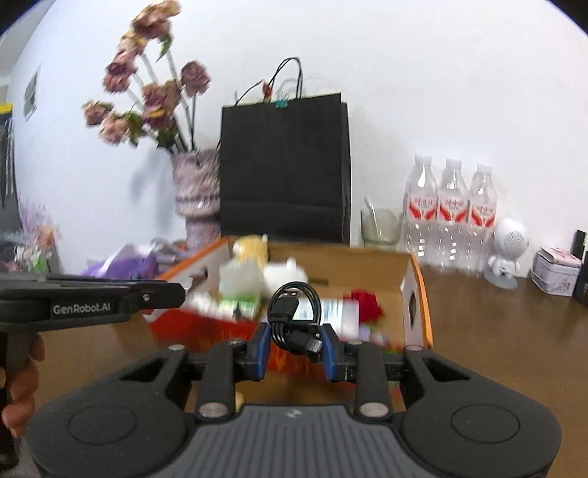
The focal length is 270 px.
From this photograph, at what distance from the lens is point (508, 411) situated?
0.043 meters

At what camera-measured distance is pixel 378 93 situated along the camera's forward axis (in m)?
0.456

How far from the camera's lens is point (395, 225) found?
1.743ft

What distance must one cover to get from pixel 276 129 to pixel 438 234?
36.7 cm

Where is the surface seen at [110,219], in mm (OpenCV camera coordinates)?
(-735, -182, 899)

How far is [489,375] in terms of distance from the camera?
24.4cm

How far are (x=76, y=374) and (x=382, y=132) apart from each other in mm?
664

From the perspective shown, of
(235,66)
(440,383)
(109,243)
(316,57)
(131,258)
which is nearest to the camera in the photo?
(440,383)

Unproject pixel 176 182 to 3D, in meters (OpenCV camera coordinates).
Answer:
(-0.266, -0.187, 0.557)

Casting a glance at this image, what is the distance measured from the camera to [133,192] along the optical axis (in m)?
0.798

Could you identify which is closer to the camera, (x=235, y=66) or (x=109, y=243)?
(x=235, y=66)

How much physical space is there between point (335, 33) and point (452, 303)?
587 millimetres

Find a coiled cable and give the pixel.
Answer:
(294, 313)

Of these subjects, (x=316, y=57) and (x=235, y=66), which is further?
(x=235, y=66)

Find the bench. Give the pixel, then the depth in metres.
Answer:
(495, 331), 0.316 metres

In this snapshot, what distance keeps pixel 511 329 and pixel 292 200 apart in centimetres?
43.9

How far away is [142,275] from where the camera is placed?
41.6cm

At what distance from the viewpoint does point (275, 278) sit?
408mm

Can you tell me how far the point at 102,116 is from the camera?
48.0 centimetres
